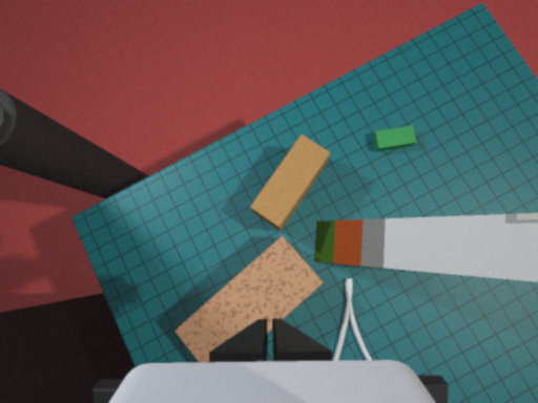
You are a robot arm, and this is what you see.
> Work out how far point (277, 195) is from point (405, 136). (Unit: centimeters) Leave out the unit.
16.7
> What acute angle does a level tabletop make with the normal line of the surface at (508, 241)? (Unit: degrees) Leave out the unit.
40
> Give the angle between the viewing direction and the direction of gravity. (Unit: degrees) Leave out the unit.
9
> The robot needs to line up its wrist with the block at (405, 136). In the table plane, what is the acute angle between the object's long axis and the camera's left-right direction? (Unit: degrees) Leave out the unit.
8
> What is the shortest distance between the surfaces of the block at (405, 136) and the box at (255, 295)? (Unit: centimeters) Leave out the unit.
14.9
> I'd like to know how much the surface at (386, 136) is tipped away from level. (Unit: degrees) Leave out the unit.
0
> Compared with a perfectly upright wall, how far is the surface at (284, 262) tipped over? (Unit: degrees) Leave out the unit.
90
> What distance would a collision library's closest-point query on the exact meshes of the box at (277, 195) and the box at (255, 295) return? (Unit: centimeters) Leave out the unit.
0.8
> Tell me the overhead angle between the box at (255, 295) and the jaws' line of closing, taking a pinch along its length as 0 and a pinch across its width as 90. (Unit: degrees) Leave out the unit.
40
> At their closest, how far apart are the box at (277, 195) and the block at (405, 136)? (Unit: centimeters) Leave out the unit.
6.2
